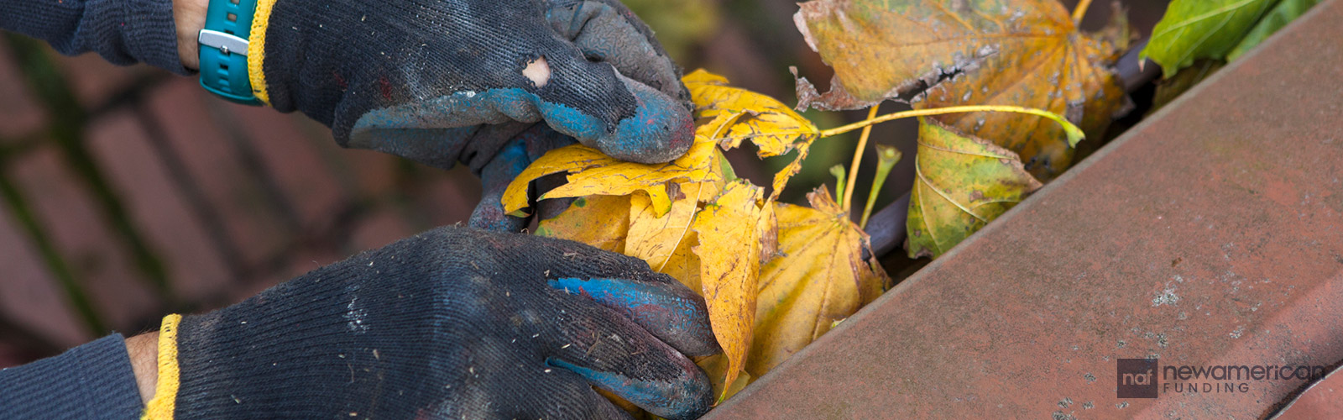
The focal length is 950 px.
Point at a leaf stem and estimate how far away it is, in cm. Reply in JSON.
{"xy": [964, 108], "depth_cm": 34.4}
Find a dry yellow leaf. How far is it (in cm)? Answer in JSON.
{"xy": [615, 174], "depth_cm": 30.5}
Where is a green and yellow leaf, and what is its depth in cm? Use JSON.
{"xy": [959, 187], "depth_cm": 34.1}
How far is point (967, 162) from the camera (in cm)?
34.0
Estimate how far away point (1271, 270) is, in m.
0.289
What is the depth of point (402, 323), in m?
0.265
